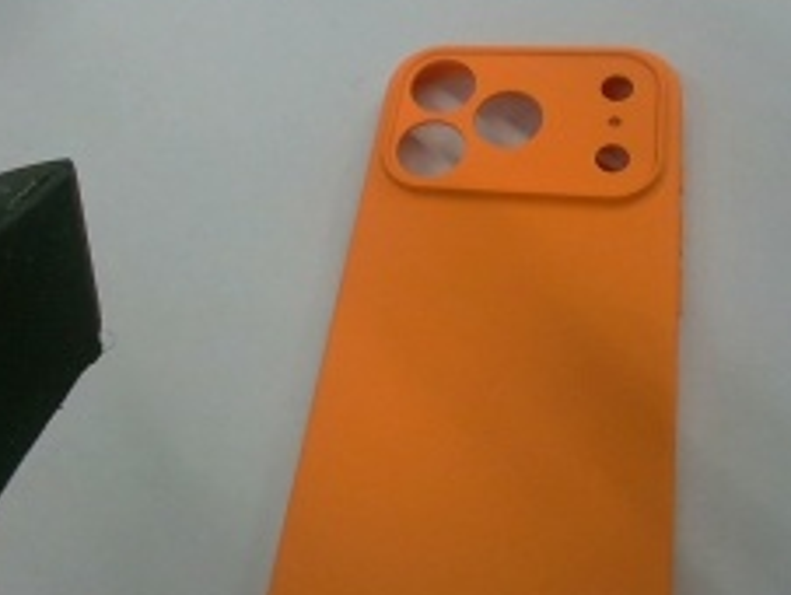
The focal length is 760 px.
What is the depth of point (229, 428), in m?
0.175
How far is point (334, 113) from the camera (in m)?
0.215
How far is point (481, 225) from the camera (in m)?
0.175
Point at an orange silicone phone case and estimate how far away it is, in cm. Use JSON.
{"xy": [481, 505], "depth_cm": 14.6}
